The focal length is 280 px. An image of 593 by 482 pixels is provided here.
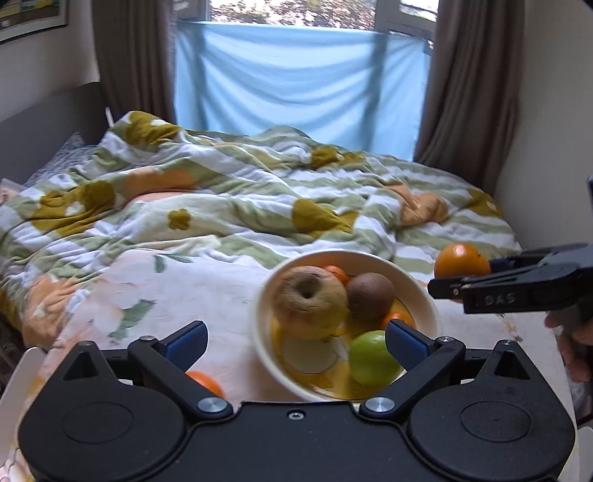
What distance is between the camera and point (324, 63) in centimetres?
118.4

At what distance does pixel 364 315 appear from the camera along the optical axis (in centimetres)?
27.5

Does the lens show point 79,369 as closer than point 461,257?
Yes

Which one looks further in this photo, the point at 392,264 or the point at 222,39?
the point at 222,39

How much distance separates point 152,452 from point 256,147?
1057 mm

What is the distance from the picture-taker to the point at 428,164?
4.080ft

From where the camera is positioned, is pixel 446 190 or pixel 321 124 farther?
pixel 321 124

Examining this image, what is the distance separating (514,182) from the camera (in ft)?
3.131

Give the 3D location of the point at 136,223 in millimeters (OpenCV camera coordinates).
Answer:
(-421, -51, 662)

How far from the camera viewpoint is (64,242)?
0.623 m

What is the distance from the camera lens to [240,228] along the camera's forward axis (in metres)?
0.710

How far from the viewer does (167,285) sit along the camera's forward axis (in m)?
0.322

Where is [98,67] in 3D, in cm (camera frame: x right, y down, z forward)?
(-106.3, -96.5, 104.0)

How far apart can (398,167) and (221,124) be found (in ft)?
3.122

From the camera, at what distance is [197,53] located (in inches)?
46.89

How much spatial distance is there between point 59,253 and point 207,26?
1.257 meters

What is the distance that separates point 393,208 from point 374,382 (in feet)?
1.991

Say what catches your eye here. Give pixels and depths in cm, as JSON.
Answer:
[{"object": "floral tablecloth", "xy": [204, 297], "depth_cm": 31.3}, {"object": "rumpled blanket", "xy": [239, 205], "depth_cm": 72.7}]
